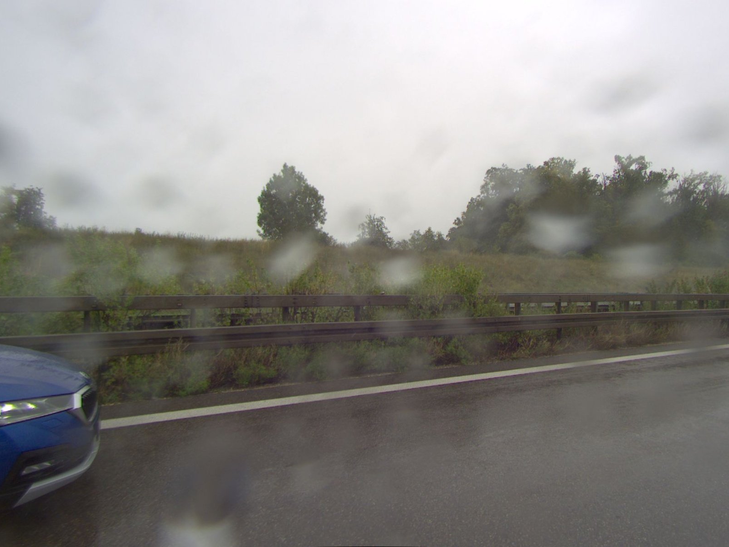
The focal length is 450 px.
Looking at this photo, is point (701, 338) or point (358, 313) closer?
point (358, 313)

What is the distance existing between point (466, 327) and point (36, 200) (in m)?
70.1

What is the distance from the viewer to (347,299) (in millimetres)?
7587

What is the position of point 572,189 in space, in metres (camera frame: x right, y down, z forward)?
(34.82, -13.52, 74.58)

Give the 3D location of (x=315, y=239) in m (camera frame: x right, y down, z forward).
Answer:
(-4.57, -3.10, 42.44)

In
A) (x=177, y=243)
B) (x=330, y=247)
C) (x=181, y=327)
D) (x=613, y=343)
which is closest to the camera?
(x=181, y=327)

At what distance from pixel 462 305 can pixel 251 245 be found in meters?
31.4

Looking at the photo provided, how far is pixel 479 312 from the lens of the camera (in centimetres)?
886

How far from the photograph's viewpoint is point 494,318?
352 inches

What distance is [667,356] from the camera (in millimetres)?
8900

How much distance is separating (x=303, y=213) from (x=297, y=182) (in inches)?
175

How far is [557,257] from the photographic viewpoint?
58.6 meters

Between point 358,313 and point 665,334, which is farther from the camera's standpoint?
point 665,334

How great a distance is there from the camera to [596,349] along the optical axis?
376 inches

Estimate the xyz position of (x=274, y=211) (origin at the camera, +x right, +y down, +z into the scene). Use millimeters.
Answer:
(-10819, -7141, 54211)

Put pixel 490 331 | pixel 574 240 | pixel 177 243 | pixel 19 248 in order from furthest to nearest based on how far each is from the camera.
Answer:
pixel 574 240, pixel 177 243, pixel 19 248, pixel 490 331

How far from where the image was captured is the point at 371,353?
7.32m

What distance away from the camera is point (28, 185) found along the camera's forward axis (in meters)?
61.1

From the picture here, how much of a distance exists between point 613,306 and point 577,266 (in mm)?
47092

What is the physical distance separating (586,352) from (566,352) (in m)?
0.42

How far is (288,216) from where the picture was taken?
173 feet

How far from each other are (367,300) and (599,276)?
54354 millimetres

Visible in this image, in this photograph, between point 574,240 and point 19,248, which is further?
point 574,240
